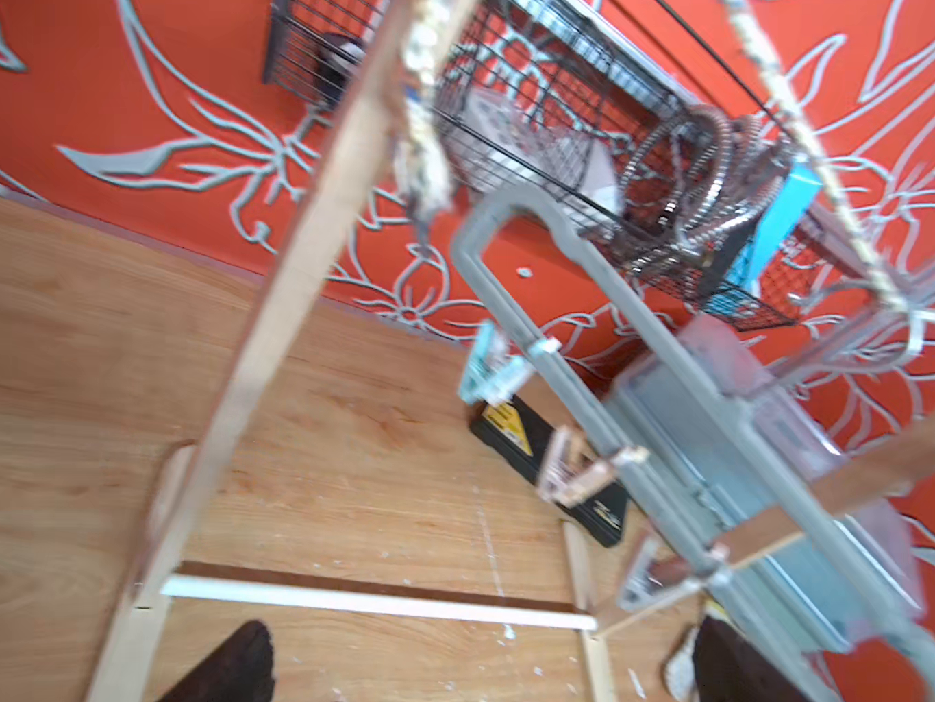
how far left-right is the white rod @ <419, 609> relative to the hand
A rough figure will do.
Looks like 55 mm to the left.

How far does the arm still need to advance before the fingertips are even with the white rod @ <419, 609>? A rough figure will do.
About 226 mm along the axis.

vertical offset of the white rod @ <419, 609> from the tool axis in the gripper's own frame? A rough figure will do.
Go 278 mm down.

